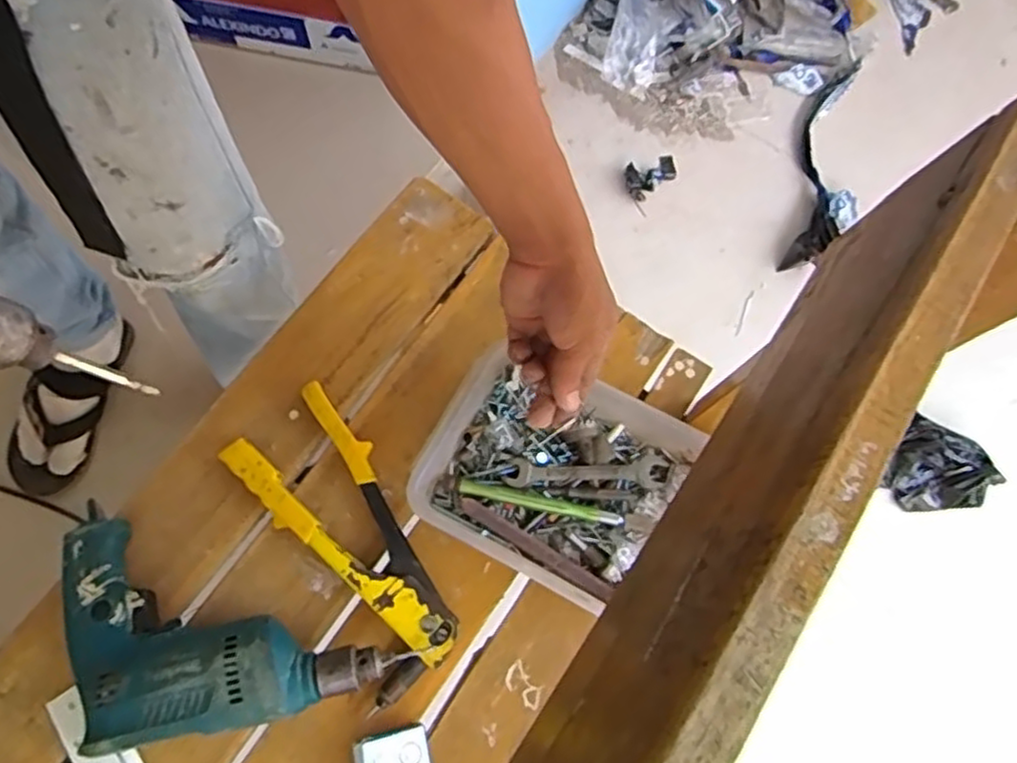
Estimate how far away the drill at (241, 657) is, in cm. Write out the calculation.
Edges: (89, 507), (412, 660)
Physical size ≈ 26.6 cm
Size in the image = √((412 − 89)² + (660 − 507)²) = 357 px
Focal length ≈ 700 px
Distance from the camera = focal length × physical size / size in the image = 700 × 26.6 / 357 = 52.2 cm
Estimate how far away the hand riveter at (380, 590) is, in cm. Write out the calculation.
Edges: (240, 438), (401, 696)
Physical size ≈ 24.8 cm
Size in the image = √((401 − 240)² + (696 − 438)²) = 304 px
Distance from the camera = focal length × physical size / size in the image = 700 × 24.8 / 304 = 57.1 cm
